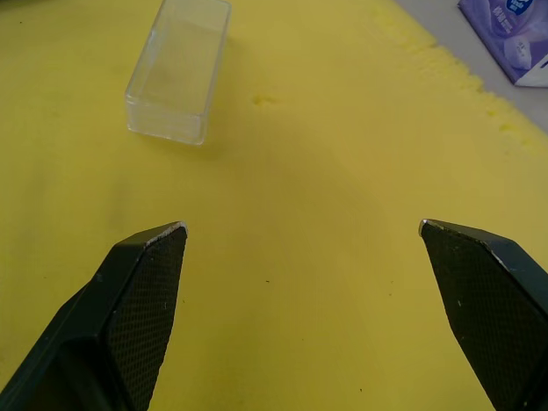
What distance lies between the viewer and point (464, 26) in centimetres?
34.0

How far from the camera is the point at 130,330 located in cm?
6.4

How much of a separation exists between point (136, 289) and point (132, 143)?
108mm

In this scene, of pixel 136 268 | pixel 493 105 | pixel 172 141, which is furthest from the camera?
pixel 493 105

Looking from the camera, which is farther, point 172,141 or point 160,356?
point 172,141

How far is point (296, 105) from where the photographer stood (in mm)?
196

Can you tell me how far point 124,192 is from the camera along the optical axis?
0.146 metres

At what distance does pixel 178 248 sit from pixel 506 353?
79mm

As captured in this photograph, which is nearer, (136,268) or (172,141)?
(136,268)

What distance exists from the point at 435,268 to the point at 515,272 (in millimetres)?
31

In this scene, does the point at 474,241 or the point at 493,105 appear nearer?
the point at 474,241

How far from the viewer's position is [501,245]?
7.2 centimetres

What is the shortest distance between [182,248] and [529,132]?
266 mm

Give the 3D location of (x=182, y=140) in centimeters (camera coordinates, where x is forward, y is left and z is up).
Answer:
(16.3, 4.3, 3.0)

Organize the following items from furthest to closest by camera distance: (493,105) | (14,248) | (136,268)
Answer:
(493,105), (14,248), (136,268)

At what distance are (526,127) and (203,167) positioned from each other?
0.237 meters

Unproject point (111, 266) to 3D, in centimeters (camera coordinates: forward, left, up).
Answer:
(6.8, 3.2, -1.2)

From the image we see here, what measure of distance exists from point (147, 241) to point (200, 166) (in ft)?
0.290

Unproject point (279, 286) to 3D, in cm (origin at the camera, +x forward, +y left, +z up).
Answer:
(13.5, -0.2, -3.2)

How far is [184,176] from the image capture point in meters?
0.157

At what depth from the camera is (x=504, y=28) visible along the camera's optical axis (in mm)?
310

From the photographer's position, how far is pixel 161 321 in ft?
0.262

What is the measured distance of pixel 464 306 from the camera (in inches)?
3.19
